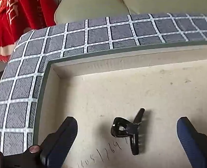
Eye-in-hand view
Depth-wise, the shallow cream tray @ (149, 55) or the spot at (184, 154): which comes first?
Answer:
the spot at (184, 154)
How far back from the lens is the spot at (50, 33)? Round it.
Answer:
0.26 m
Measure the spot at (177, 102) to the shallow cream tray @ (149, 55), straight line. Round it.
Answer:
0.06 m
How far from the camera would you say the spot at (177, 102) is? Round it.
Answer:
0.14 m
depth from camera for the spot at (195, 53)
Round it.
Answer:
0.16 m
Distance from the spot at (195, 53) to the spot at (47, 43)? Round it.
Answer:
0.24 m
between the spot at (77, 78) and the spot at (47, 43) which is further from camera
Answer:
the spot at (47, 43)
